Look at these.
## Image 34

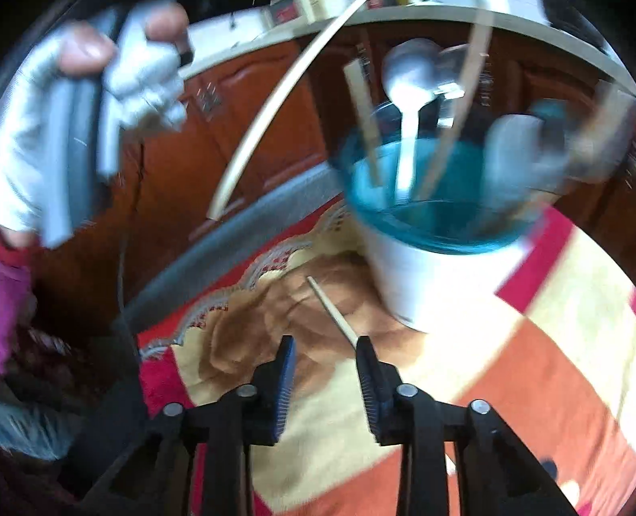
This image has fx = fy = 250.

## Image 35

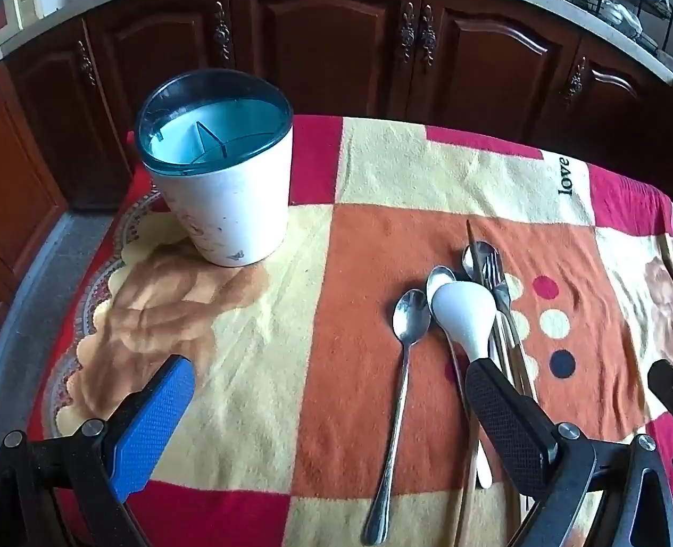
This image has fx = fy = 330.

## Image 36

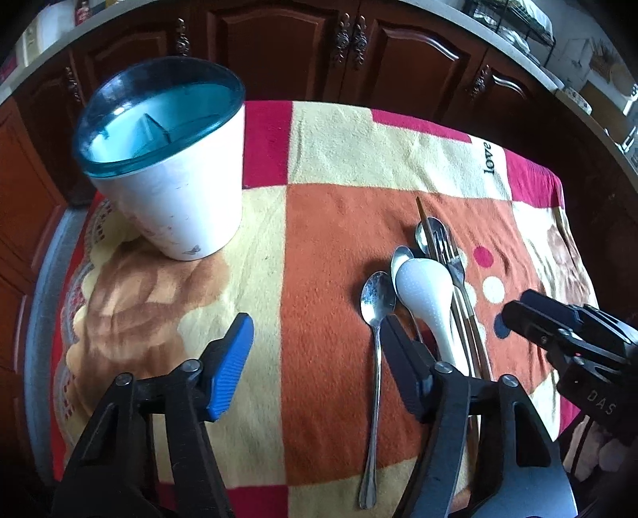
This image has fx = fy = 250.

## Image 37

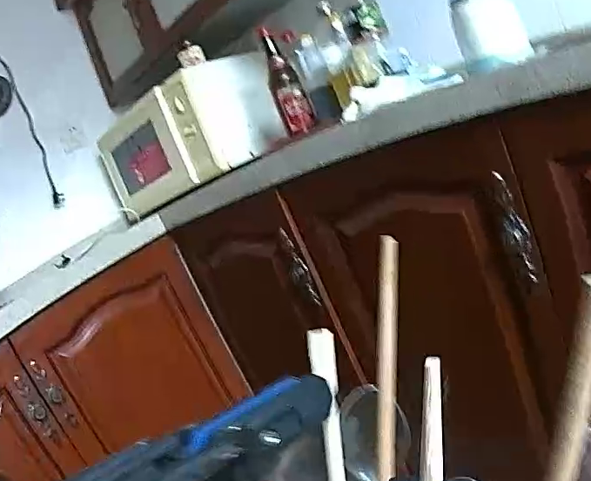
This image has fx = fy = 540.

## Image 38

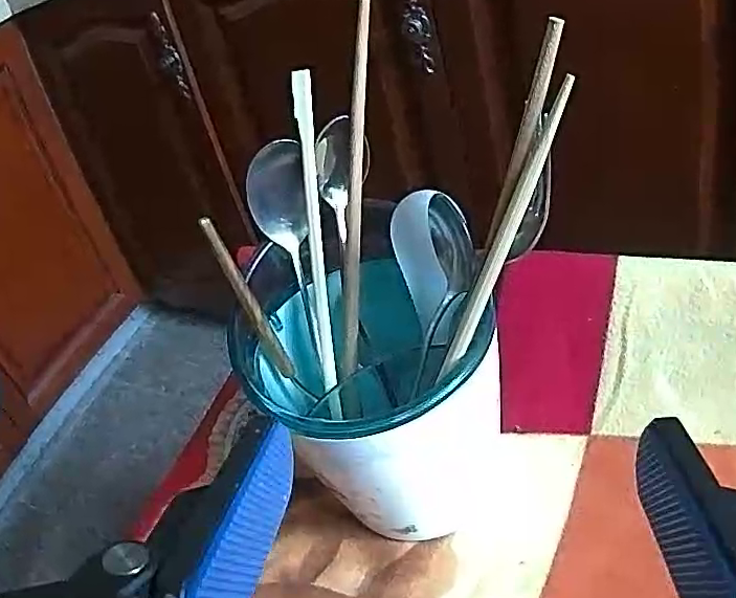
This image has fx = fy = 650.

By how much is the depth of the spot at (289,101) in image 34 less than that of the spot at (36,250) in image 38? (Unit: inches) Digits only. 7.7
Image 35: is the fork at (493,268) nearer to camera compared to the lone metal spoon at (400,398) No
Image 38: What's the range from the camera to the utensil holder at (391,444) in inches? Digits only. 9.9
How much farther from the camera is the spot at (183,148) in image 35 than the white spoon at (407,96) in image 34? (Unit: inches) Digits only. 4.4
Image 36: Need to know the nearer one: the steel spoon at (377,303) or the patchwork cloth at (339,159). steel spoon
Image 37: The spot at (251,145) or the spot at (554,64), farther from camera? spot at (251,145)
